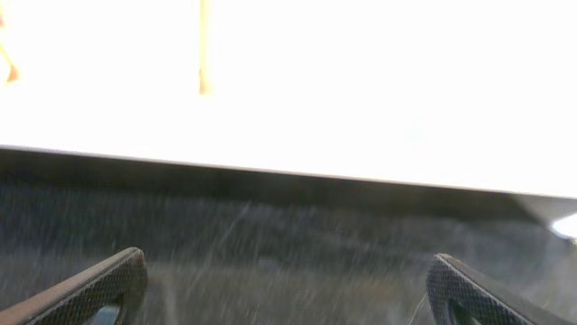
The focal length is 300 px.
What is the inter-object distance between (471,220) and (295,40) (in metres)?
0.356

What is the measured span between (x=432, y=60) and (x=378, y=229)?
293 mm

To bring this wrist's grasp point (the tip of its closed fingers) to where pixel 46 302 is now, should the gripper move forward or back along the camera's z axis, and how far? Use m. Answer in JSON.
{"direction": "back", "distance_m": 0.035}

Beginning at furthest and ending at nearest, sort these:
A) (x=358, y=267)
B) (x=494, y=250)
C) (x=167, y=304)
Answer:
(x=494, y=250)
(x=358, y=267)
(x=167, y=304)

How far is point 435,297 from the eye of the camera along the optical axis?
9.2 cm

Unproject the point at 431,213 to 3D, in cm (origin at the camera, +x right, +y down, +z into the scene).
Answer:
(19.2, 6.4, 39.0)

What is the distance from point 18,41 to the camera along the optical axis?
38.5cm

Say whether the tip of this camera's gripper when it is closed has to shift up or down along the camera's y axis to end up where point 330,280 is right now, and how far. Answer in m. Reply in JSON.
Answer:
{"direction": "down", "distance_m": 0.084}

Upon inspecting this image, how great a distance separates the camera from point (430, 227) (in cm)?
37.1

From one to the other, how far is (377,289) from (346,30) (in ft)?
1.177

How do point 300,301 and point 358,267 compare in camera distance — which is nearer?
point 300,301

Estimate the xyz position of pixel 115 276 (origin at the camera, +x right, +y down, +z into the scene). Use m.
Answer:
(-0.047, 0.031, 0.081)

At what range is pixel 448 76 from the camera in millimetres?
477

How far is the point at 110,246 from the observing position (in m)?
0.299

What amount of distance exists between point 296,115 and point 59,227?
0.316 meters

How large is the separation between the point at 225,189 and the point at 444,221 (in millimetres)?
290

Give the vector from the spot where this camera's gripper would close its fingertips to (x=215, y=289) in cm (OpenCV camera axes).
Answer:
(-6.5, 8.3, 16.9)

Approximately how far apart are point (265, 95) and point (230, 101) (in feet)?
0.221

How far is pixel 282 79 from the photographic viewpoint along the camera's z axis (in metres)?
0.476

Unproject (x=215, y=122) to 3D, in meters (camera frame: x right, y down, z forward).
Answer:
(-0.091, -0.055, 0.375)

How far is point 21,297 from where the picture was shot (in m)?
0.242

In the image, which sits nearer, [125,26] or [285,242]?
[285,242]

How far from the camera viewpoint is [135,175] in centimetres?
39.9

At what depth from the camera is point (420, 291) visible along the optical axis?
294mm

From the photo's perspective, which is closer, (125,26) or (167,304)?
(167,304)

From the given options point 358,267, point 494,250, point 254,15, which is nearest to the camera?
point 358,267

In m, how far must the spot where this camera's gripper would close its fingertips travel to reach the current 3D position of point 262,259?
0.218
